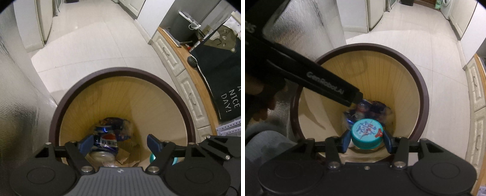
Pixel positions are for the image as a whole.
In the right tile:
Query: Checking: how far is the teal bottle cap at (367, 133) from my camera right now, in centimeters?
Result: 13.1
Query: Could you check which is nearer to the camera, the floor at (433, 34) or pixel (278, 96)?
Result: pixel (278, 96)
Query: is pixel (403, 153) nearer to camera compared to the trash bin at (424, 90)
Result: yes
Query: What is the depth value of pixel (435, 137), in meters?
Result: 0.619
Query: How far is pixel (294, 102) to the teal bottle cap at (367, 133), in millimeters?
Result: 157
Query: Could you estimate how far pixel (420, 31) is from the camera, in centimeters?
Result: 101.1
